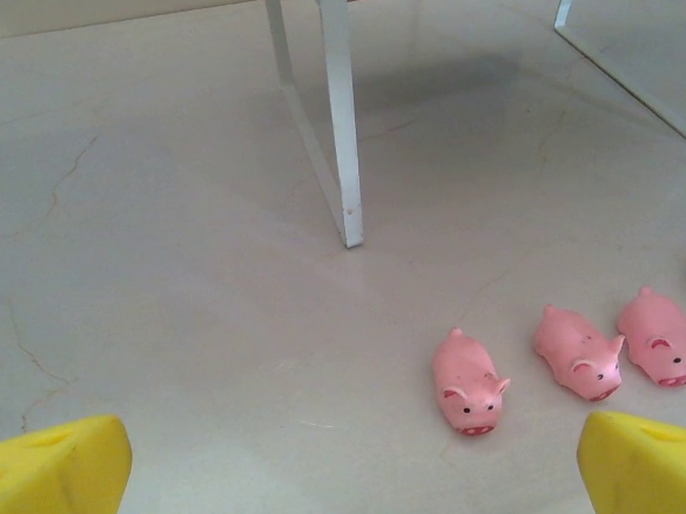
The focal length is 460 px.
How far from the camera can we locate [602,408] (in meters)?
0.229

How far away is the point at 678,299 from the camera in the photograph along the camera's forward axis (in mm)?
267

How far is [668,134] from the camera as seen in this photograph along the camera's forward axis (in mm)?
360

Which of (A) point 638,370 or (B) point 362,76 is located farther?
(B) point 362,76

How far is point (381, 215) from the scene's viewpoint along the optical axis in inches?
12.69

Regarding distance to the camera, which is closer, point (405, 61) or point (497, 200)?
point (497, 200)

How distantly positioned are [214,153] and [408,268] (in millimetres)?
190

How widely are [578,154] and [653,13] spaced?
10.28 inches

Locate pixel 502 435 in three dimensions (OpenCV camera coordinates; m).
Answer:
(0.079, 0.088, 0.225)

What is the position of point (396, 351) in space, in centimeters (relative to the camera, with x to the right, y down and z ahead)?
(3.0, 5.3, 25.7)

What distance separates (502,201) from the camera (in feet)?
1.063

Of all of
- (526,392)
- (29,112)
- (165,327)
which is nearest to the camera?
(526,392)

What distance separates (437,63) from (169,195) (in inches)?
10.85

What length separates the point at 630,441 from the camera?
0.077 m

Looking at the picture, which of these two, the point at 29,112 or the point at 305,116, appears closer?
the point at 305,116

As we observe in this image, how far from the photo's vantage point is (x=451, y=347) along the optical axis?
231 mm

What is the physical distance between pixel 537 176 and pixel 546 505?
0.731 ft

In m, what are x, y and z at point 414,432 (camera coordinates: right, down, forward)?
(0.035, 0.088, 0.229)

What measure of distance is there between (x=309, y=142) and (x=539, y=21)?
0.975 ft

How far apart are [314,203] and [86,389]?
18.3cm

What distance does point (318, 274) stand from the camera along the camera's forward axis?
29.4 centimetres

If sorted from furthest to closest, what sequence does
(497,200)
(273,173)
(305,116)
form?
1. (305,116)
2. (273,173)
3. (497,200)

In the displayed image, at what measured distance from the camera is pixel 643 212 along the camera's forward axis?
1.018 ft
